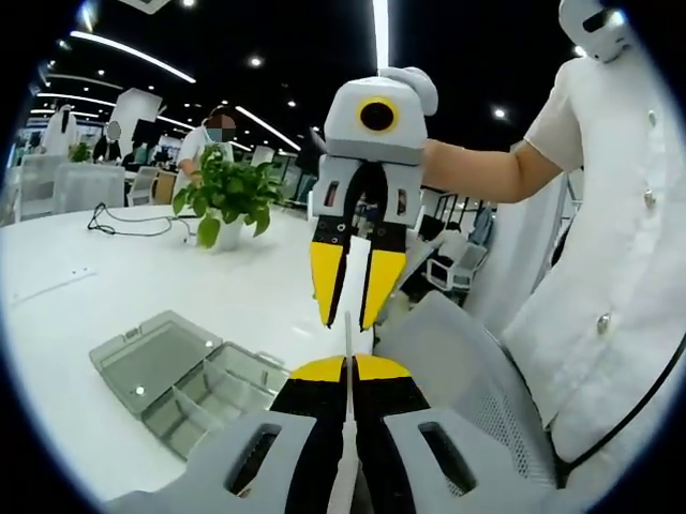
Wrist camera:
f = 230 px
Comparing pixel (391, 380) with pixel (188, 129), the nearer to the camera is pixel (391, 380).
Given pixel (256, 183) and pixel (239, 138), the farther one from the lens is pixel (239, 138).
Along the optical axis, pixel (221, 388) is offset behind pixel (337, 114) by 7.2 cm.
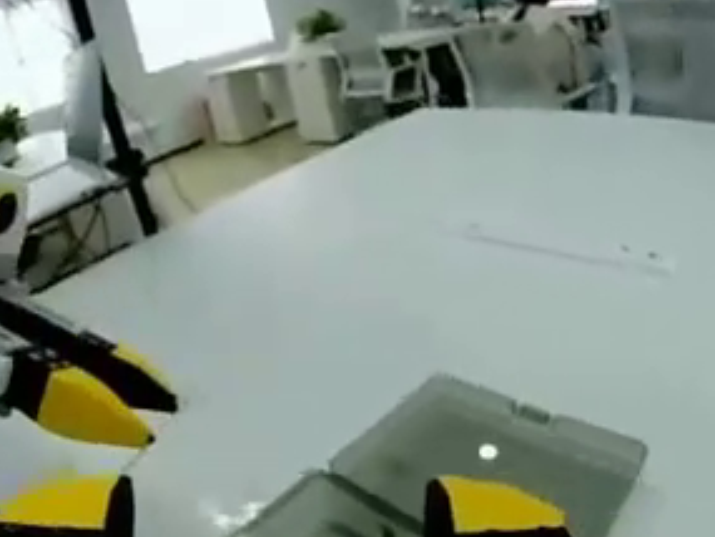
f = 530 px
Comparing pixel (33, 11) with pixel (337, 473), the nearer to the camera is pixel (337, 473).
Given pixel (553, 485) and pixel (495, 6), the farther one from the lens is pixel (495, 6).
Along the optical axis, pixel (525, 86) is offset behind pixel (417, 442) by 169.4 cm.
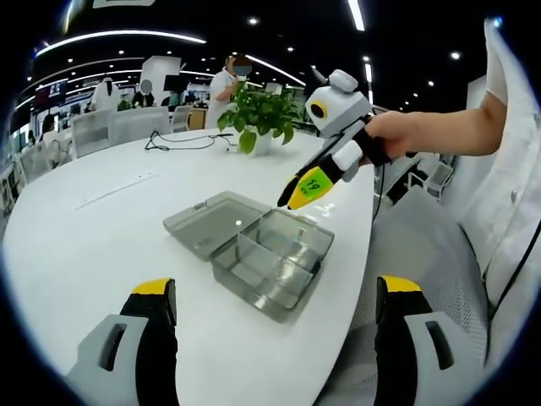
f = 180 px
Comparing pixel (162, 275) with pixel (192, 126), the nearer to the camera is pixel (162, 275).
Given pixel (151, 139) and pixel (150, 195), the farther one from the lens is pixel (151, 139).
